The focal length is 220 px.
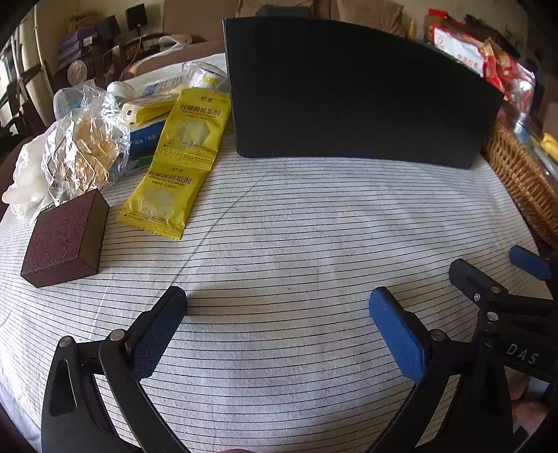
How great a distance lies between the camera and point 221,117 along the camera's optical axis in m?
0.189

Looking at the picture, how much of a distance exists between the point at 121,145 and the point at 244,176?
0.403 feet

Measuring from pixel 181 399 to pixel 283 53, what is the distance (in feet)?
0.727

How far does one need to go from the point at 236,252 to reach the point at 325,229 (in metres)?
0.060

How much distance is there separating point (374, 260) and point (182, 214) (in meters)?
0.135

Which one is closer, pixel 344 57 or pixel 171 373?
pixel 171 373

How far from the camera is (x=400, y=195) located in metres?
0.165

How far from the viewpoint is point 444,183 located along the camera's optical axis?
0.179 m

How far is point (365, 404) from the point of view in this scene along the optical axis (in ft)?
0.260

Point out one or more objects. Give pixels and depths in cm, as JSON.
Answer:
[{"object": "yellow two-sachet strip", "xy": [176, 160], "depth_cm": 17.2}]

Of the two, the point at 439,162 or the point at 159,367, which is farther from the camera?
the point at 439,162

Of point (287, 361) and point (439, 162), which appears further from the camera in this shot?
point (439, 162)

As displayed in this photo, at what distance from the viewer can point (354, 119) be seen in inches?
6.36

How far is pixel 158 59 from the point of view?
28.58 inches

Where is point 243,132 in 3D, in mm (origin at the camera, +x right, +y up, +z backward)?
(-30, 80, -172)

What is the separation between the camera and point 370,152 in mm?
187

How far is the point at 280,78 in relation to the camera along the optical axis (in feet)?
0.441

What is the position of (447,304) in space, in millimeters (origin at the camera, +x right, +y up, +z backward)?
(115, -54, -110)
